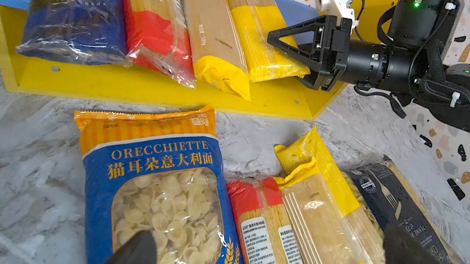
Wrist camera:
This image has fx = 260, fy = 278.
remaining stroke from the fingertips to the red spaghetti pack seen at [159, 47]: 199 mm
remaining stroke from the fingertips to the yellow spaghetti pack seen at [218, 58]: 211 mm
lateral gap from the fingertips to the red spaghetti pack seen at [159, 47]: 112 mm to the left
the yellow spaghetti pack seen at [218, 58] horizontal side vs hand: left
